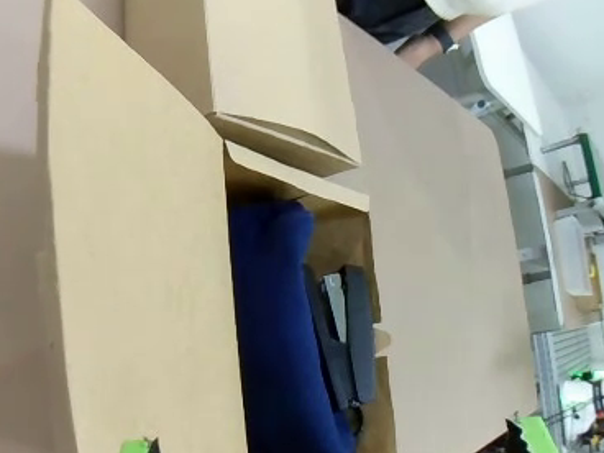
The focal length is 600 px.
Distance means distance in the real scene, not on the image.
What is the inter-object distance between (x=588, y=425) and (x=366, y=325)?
1.920 m

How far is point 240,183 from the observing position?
0.411 m

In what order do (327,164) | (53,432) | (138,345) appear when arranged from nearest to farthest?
(138,345), (53,432), (327,164)

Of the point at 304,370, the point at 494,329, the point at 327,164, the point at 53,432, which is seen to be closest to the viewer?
the point at 53,432

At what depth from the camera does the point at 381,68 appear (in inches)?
32.29

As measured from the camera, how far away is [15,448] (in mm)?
291

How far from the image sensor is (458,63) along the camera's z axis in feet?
5.171

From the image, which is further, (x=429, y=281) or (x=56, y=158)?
(x=429, y=281)

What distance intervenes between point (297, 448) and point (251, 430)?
3.6 centimetres

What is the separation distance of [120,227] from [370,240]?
311 millimetres

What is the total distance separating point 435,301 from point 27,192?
58.4cm

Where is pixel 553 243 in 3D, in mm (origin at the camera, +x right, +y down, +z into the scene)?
(904, 46, 2007)

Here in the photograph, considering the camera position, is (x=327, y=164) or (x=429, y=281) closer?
(x=327, y=164)

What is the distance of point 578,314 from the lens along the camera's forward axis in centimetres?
214.8

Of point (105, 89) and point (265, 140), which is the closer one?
point (105, 89)

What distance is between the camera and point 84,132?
194 millimetres

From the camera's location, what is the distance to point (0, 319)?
30.5 centimetres

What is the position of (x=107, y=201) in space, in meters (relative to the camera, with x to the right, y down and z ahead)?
(-0.069, -0.010, 0.204)

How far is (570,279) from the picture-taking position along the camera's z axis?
205.3cm

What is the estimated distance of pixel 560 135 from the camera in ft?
8.324

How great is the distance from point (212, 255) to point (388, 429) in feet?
0.787

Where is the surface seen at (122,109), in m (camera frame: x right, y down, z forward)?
(-0.072, -0.048, 0.229)

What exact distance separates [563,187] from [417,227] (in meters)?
1.757
